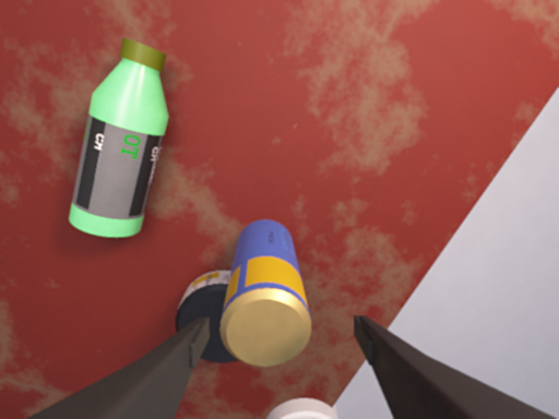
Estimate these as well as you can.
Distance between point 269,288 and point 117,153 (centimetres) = 14.7
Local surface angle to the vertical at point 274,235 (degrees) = 0
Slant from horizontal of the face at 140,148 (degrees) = 45
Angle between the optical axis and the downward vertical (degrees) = 16
